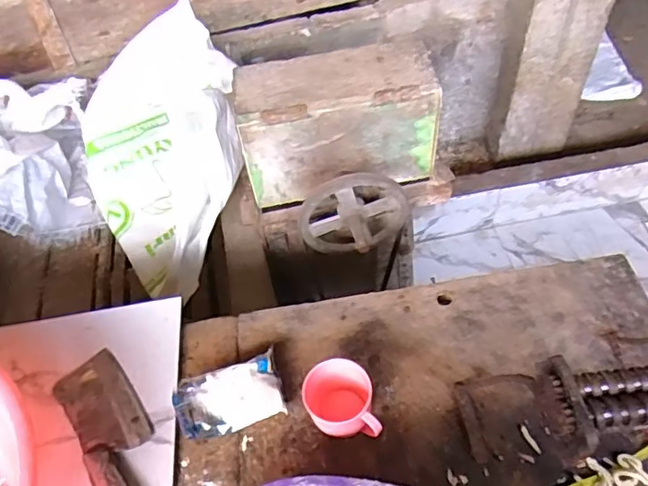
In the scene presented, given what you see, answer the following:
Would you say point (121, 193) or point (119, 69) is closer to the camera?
point (121, 193)

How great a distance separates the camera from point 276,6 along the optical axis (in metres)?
1.676

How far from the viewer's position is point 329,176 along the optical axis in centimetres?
108.8

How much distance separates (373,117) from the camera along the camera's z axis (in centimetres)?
99.5

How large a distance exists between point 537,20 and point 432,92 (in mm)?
889

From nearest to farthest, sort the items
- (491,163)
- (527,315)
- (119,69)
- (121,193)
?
(527,315) → (121,193) → (119,69) → (491,163)

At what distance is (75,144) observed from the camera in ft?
5.259

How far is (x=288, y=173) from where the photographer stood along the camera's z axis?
3.505 feet

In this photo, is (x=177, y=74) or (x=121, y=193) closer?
(x=121, y=193)

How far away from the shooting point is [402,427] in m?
0.662

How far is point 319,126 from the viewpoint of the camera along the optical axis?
99.0 cm

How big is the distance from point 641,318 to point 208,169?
80.7cm

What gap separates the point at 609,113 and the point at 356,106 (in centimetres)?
169.2

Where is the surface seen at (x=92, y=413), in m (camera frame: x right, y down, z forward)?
(-0.281, 0.207, 0.690)

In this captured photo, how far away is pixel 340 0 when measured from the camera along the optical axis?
5.702ft

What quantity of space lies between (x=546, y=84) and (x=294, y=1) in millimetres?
839

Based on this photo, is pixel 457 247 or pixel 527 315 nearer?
pixel 527 315

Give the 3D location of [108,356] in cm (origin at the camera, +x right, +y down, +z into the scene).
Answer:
(-28.6, 15.0, 75.2)

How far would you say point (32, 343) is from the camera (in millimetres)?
781

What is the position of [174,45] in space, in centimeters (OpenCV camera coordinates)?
(-39.2, -51.8, 149.1)

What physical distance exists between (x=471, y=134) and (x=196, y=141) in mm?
1277

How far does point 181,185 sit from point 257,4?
2.466 ft

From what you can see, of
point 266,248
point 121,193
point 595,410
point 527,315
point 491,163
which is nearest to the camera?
point 595,410
